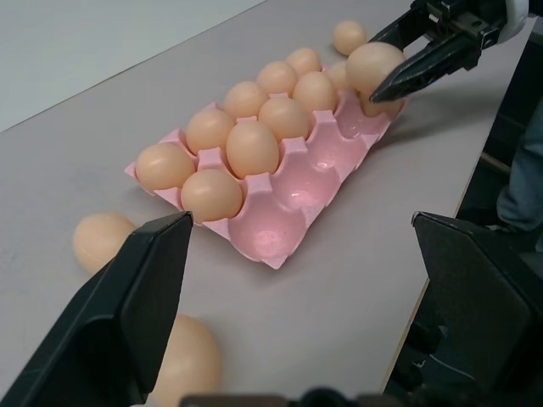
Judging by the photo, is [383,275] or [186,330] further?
[383,275]

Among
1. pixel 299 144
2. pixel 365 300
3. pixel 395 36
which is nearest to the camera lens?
pixel 365 300

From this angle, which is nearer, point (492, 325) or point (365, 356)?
point (492, 325)

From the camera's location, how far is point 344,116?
287 mm

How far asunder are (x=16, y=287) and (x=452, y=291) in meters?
0.24

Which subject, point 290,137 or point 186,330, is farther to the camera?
point 290,137

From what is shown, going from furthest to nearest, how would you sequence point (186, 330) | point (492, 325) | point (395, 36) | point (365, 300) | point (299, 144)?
point (395, 36), point (299, 144), point (365, 300), point (186, 330), point (492, 325)

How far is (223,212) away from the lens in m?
0.21

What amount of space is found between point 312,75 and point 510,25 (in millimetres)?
146

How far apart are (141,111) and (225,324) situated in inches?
9.02

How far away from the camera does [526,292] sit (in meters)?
0.06

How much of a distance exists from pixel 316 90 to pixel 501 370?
250mm

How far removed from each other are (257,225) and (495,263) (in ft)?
0.56

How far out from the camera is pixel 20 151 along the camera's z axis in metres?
0.28

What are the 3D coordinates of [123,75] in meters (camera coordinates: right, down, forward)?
(-0.163, -0.142, 0.364)

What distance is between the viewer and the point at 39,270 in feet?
0.70

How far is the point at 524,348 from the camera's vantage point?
2.42 inches

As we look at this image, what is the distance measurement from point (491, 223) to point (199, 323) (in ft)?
4.03

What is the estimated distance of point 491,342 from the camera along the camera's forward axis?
69 millimetres

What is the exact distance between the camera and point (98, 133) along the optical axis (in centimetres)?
30.2

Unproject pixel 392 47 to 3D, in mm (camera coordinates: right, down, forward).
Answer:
(96, -127, 266)

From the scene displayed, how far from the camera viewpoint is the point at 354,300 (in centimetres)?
20.8

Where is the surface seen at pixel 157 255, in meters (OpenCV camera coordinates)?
(-0.025, 0.011, 0.073)
